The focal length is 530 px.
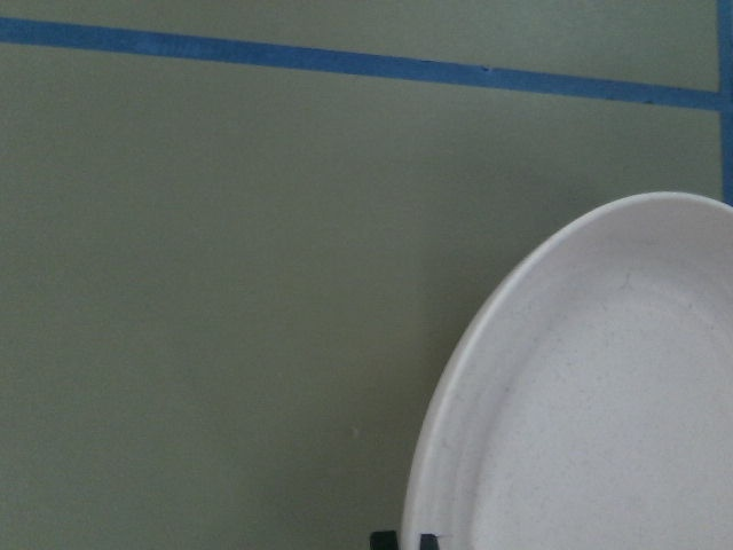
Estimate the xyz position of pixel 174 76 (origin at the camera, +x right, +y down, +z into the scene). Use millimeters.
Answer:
(-78, -82, 217)

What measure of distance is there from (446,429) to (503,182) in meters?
0.129

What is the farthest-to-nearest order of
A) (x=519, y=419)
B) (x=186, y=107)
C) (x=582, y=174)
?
(x=582, y=174)
(x=186, y=107)
(x=519, y=419)

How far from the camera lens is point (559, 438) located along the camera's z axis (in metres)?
0.200

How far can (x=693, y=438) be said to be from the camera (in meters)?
0.220

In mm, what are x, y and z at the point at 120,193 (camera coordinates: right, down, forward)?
(-97, -34, 210)

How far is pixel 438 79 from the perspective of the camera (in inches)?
9.51

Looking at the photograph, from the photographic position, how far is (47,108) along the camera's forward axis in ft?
0.676

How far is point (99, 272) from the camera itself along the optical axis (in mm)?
207

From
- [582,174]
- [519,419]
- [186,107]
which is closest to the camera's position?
[519,419]

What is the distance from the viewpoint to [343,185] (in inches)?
9.05

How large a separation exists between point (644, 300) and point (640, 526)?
0.291 ft

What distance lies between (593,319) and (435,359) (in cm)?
6.8

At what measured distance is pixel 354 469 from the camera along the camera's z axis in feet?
0.740

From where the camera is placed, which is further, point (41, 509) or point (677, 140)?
point (677, 140)

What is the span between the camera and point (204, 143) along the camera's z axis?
218 millimetres

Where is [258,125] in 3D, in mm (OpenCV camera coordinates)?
(-46, -64, 223)

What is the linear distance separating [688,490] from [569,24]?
21.7 centimetres

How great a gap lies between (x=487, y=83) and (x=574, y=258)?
0.102 metres

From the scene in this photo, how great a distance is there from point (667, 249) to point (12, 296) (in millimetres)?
252

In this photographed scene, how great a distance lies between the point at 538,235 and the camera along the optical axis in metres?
0.249

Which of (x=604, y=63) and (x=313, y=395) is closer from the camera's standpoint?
(x=313, y=395)
